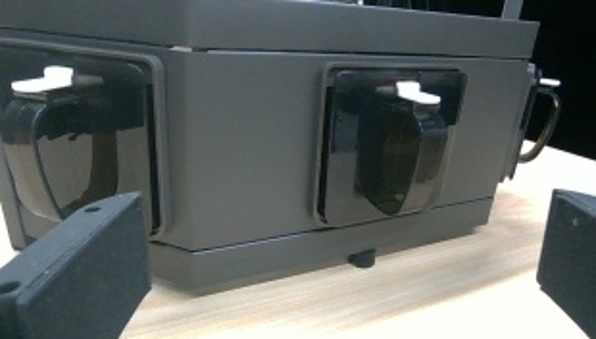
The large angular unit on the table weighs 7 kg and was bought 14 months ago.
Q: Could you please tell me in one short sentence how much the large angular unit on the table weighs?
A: The large angular unit weighs 7 kg.
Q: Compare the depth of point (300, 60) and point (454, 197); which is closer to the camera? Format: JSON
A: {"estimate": "point (300, 60)"}
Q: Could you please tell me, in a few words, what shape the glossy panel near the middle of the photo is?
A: Roughly square with rounded corners
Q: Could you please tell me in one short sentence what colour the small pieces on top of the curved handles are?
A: The small pieces on top of the handles are white.
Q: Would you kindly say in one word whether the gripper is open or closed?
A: Open
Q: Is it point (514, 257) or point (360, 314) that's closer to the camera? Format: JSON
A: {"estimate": "point (360, 314)"}
